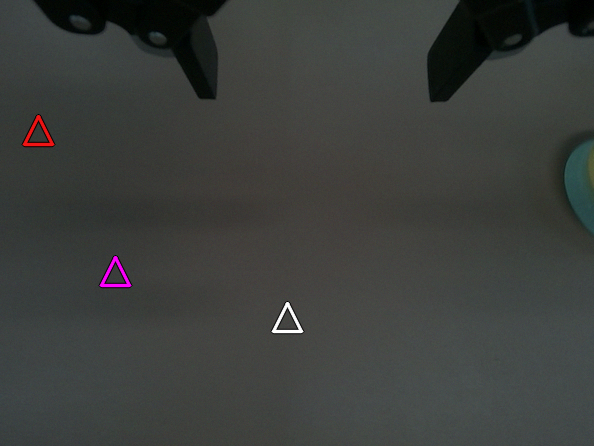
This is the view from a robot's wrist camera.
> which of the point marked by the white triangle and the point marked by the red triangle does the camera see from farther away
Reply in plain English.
the point marked by the red triangle
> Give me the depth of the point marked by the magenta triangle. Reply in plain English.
About 381 millimetres.
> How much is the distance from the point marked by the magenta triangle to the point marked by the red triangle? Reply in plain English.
It's about 212 millimetres.
